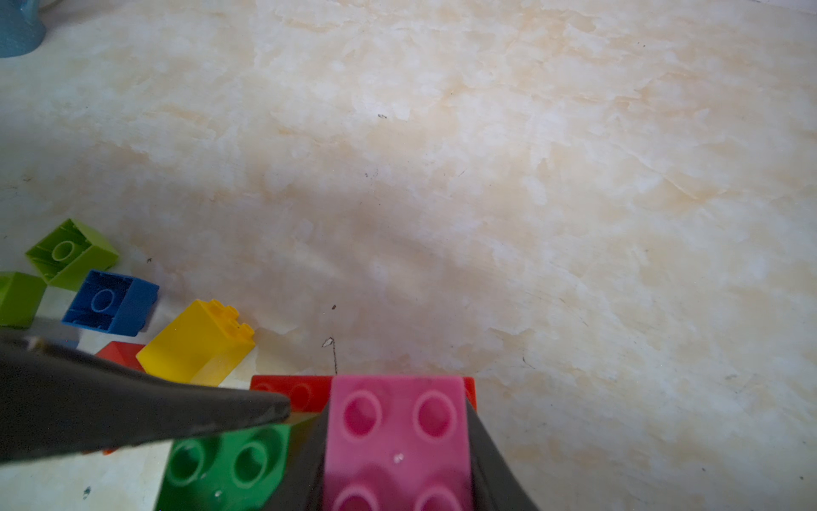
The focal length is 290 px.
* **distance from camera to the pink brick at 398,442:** 6 cm
